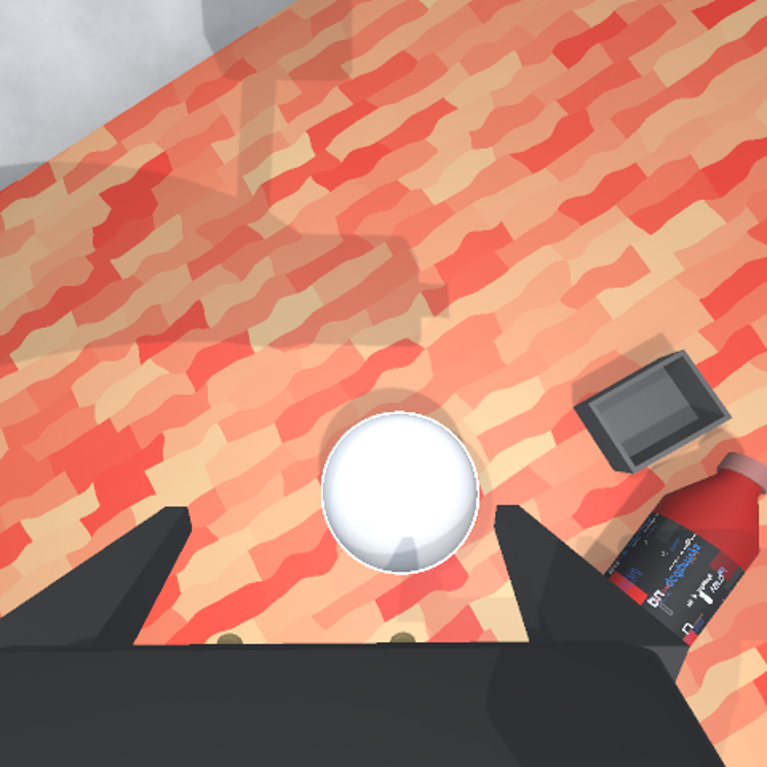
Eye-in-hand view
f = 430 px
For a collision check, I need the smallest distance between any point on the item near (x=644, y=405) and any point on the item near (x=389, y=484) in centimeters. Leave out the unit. 9.4
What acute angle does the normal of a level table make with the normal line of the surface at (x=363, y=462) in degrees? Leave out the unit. 37
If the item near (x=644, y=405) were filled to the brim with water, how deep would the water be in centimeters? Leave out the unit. 2.9
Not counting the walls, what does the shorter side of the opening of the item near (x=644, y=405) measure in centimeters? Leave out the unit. 5.0
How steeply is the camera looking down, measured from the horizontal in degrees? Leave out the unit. 81
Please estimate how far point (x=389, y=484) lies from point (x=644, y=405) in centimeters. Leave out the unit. 21.0
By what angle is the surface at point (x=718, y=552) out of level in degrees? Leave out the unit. 5
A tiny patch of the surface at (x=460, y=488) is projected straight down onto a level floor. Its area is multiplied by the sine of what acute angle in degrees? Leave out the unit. 40
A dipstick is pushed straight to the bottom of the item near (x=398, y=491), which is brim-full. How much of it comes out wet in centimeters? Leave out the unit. 3.7
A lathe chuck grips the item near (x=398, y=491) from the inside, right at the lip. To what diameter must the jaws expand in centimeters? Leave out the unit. 11.1
